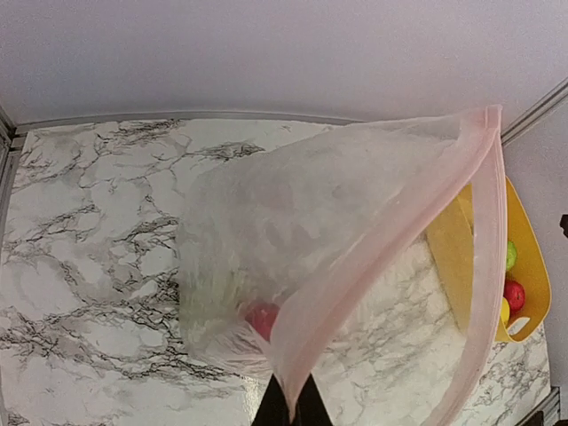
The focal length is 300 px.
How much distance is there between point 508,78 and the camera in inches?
18.99

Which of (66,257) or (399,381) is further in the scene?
(399,381)

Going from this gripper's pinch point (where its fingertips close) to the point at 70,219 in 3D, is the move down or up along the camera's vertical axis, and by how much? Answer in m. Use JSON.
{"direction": "up", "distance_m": 0.052}

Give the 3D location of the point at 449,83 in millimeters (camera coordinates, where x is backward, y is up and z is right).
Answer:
(-504, 272, 323)

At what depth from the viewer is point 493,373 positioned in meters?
0.457

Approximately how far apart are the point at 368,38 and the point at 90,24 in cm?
41.0

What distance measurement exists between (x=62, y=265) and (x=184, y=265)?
18.3 centimetres

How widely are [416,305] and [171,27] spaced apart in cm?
57.1

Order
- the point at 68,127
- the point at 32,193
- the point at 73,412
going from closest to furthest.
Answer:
the point at 73,412, the point at 32,193, the point at 68,127

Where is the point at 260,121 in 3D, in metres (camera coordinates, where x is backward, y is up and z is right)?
(-0.511, 0.173, -0.052)

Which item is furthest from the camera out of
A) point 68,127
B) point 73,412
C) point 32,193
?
point 68,127

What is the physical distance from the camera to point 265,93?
49.0 centimetres

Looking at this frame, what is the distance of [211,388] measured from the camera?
1.105 ft

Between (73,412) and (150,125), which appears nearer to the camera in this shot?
(73,412)

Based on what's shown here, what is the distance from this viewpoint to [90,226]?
0.365 m

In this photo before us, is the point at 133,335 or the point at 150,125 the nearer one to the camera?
the point at 133,335

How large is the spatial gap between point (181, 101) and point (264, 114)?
151 mm

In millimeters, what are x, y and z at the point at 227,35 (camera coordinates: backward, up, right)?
(-365, 261, -88)

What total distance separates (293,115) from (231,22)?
0.735ft

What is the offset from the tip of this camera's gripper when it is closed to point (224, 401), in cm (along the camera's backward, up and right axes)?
(-24.1, -18.4, -8.6)

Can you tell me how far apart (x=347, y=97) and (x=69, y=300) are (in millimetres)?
568

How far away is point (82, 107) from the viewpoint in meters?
0.413

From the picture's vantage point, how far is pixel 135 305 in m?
0.348

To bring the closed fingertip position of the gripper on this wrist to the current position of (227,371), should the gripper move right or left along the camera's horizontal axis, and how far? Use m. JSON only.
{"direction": "left", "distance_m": 0.082}

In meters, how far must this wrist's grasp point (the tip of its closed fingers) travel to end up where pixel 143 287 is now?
0.333

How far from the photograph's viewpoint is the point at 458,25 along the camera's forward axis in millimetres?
367

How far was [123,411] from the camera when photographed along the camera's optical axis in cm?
29.1
